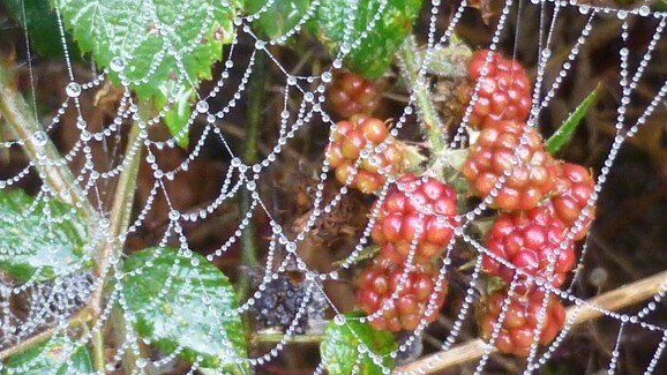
1. From this photo, how wide is the red unripe blackberry located at (511, 162)? Reply in plain English.
The red unripe blackberry located at (511, 162): about 0.014 metres.
2. How much jaw opening does the twig located at (421, 95) require? Reply in plain English.
roughly 0.003 metres
3. Given the red unripe blackberry located at (511, 162) and the dark ripe blackberry located at (287, 305), return the one farther from the camera. Reply in plain English.
My answer is the dark ripe blackberry.
4. What is the Euclidean distance between the twig located at (421, 95) and the red unripe blackberry located at (511, 162)? Reply in plain English.
Approximately 0.027 metres.
